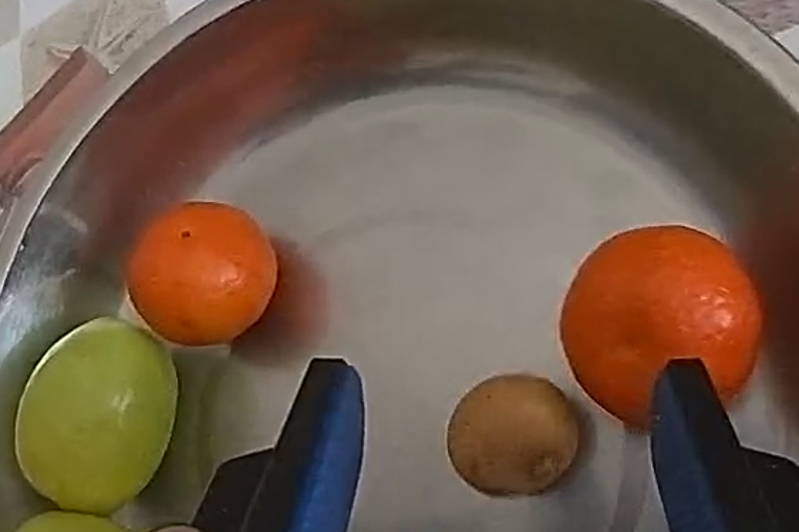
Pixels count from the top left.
Measuring horizontal pixel position from the image's left edge, is the small brown fruit at (515, 437) nearer to that edge than the green fruit at (95, 411)?
no

Cutting a strip off one side of this photo to lose the small brown fruit at (515, 437) but keep the green fruit at (95, 411), which side should I cut, right or left?
right

